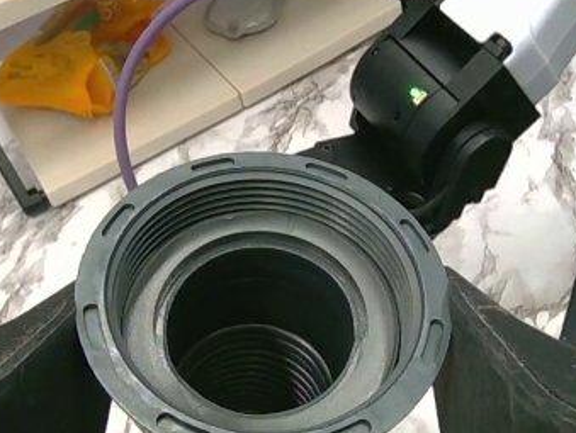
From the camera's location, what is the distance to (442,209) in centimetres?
33.7

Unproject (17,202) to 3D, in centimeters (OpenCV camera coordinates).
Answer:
(-28.4, -1.5, 70.5)

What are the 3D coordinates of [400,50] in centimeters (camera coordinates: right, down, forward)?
(5.5, -8.2, 32.5)

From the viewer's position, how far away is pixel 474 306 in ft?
0.383

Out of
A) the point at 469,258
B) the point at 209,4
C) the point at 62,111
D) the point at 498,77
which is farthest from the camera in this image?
the point at 209,4

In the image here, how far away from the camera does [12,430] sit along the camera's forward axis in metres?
0.092

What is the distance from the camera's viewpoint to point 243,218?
0.149m

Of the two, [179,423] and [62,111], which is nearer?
[179,423]

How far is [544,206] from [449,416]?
0.555m

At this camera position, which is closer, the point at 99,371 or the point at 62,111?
the point at 99,371

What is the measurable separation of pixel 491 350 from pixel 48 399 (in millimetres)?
68

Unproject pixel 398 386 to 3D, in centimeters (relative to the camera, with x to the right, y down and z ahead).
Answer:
(1.9, 2.8, 11.2)

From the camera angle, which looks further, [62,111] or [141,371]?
[62,111]

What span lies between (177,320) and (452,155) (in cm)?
20.5

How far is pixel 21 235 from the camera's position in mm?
678

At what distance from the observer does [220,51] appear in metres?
0.779

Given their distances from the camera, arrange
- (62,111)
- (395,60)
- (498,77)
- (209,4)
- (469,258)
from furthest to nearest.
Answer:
(209,4) > (62,111) > (469,258) > (395,60) > (498,77)

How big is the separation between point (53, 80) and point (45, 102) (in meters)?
0.034

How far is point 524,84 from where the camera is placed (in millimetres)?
312

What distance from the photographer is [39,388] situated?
10.1cm

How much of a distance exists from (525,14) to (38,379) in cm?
27.1

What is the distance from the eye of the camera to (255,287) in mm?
157

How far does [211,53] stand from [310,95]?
0.129m
